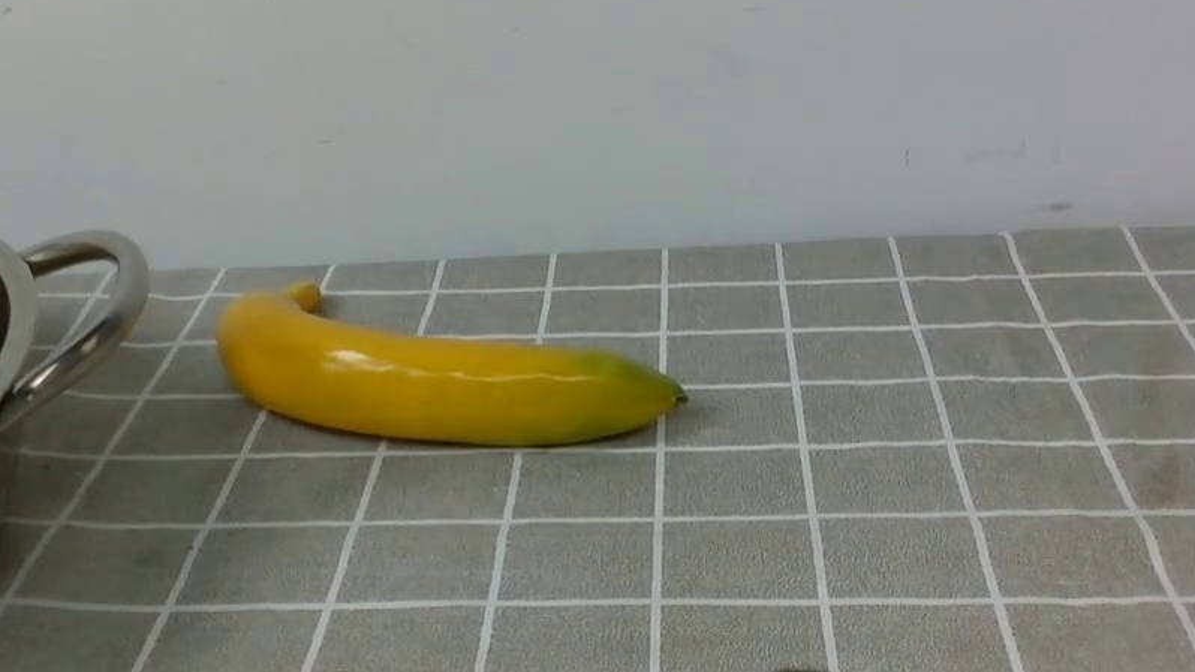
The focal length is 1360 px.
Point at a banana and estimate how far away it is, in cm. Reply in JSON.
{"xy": [438, 385], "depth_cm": 45.3}
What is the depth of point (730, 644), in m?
0.37
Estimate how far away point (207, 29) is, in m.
0.55
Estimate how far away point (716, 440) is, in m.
0.46
